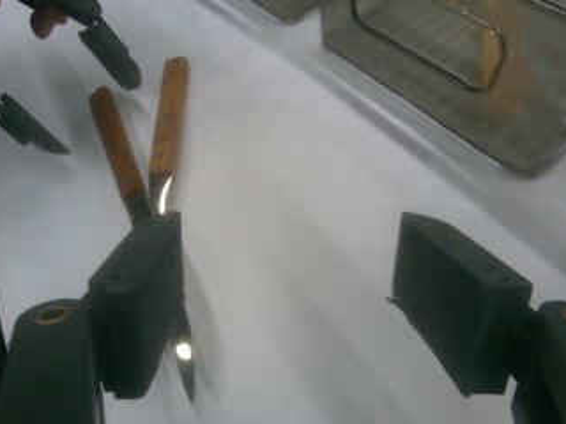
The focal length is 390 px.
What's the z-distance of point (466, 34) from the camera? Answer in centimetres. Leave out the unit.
16.7
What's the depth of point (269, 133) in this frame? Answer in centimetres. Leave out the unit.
22.1
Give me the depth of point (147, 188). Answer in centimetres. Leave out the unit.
21.2
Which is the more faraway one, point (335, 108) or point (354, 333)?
point (335, 108)
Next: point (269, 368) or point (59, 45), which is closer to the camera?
point (269, 368)
